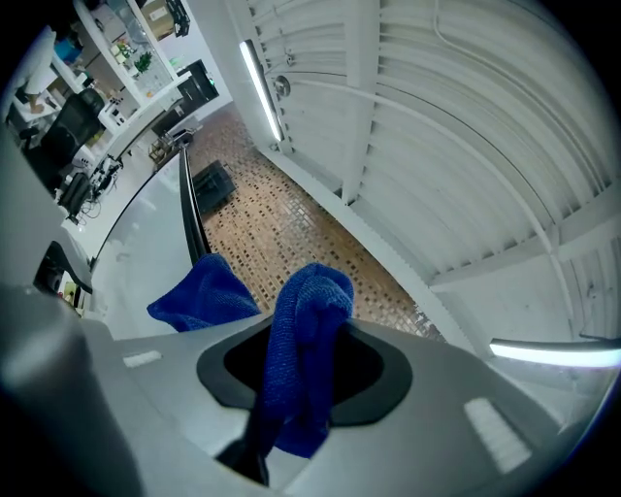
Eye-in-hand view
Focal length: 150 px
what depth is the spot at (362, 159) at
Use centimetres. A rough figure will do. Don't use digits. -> one hundred sixteen centimetres
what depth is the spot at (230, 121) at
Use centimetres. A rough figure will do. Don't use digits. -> two hundred sixty-seven centimetres
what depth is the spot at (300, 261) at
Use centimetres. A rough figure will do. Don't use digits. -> one hundred fifty centimetres
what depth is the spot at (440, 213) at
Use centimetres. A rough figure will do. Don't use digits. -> eighty-eight centimetres
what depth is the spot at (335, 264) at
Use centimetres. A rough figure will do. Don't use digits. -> one hundred forty-six centimetres
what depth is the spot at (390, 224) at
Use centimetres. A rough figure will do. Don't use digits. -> one hundred forty-six centimetres
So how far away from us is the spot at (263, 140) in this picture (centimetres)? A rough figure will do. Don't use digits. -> two hundred two centimetres
